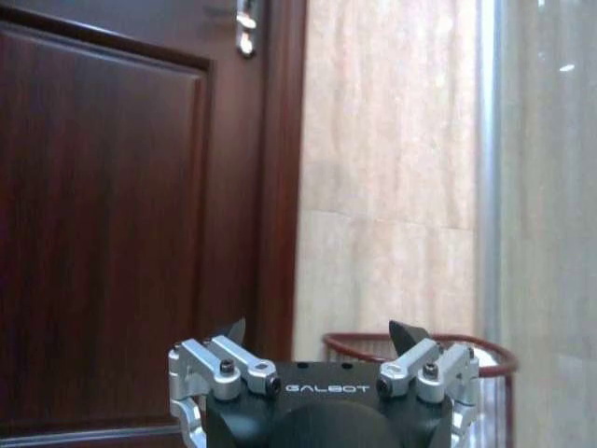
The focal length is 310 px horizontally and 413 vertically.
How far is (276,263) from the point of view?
629 millimetres

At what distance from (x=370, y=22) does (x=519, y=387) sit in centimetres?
81.2

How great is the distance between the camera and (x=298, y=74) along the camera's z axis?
66.2 centimetres

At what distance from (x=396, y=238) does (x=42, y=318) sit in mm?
775

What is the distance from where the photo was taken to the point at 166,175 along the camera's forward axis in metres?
0.687

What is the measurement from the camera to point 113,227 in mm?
653

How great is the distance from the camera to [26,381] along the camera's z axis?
60.2 cm

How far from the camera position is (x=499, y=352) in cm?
65.1

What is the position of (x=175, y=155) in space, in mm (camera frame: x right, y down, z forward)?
(-291, -126, 695)

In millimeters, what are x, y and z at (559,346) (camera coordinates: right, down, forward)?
(736, 254, 861)

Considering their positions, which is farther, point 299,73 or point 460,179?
point 460,179

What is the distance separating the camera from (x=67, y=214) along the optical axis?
62.9cm

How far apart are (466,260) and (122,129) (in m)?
0.870

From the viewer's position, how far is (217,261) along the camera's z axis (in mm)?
711

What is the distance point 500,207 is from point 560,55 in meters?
0.491

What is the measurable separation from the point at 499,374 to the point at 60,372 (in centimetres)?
83.9

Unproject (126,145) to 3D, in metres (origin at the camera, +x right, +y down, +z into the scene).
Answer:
(-0.389, -0.138, 0.666)

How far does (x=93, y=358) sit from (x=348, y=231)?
0.586 metres

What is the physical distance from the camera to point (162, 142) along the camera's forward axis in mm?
688

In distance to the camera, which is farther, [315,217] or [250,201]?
[250,201]

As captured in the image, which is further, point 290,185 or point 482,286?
point 482,286
